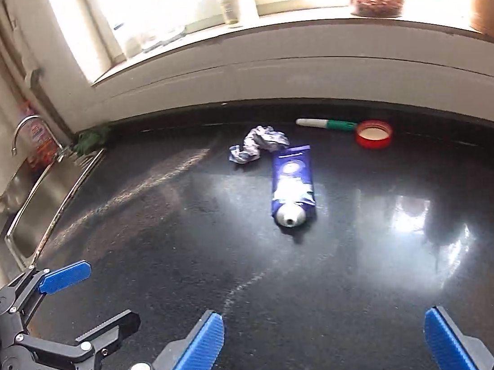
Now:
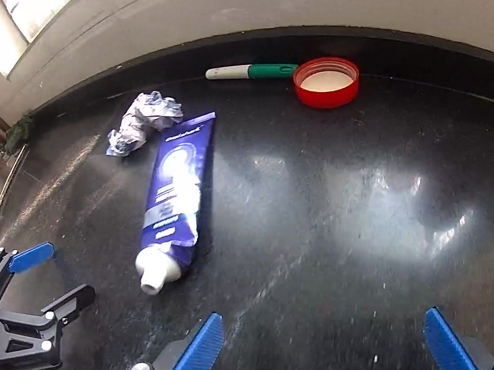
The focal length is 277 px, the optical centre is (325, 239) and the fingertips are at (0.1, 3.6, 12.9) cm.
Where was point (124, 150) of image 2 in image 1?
[245, 159]
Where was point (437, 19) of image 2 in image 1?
[435, 99]
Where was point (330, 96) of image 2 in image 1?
[376, 143]
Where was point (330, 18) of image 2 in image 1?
[377, 96]
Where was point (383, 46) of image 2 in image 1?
[407, 116]
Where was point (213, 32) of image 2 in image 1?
[304, 95]
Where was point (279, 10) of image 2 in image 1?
[347, 88]
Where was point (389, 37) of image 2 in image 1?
[410, 110]
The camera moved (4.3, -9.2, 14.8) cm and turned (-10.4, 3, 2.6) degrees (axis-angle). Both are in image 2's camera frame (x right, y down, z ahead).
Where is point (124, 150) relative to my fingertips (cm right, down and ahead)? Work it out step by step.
Same point in image 1: (245, 159)
Lens distortion: too large to triangulate
Estimated depth: about 19.5 cm
Right of the camera: about -18.4 cm
Down from the camera: about -8.1 cm
From the fingertips = (right, down, depth) - fingertips = (-18.4, -8.1, 19.5) - (0.1, 3.6, 12.9) = (-18.5, -11.7, 6.6) cm
Between the fingers? no
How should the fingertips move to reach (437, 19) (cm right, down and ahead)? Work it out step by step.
Same point in image 1: (435, 99)
Lens distortion: too large to triangulate
Estimated depth: about 14.8 cm
Right of the camera: about 8.5 cm
Down from the camera: about -16.8 cm
From the fingertips = (right, down, depth) - fingertips = (8.5, -16.8, 14.8) - (0.1, 3.6, 12.9) = (8.4, -20.4, 1.9) cm
Between the fingers? no
